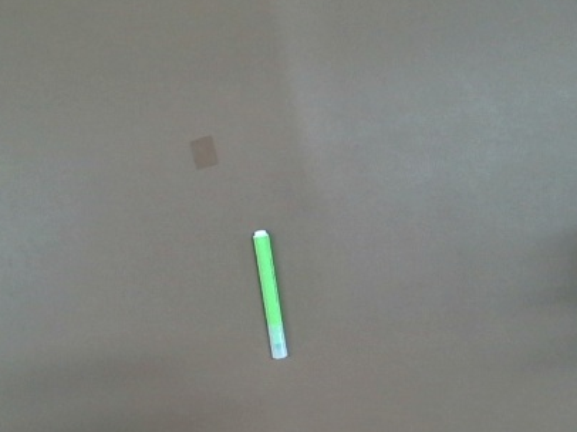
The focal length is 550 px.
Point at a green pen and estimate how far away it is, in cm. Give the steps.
Location: (260, 239)
Edges: (260, 230), (279, 358)
Apparent size = sqrt((279 - 260)^2 + (358 - 230)^2) = 129 px
Actual size: about 13.3 cm
Depth = focal length * actual size / apparent size = 550 * 13.3 / 129 = 56.7 cm
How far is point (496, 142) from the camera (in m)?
0.546
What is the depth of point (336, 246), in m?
0.563
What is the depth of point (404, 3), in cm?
53.8
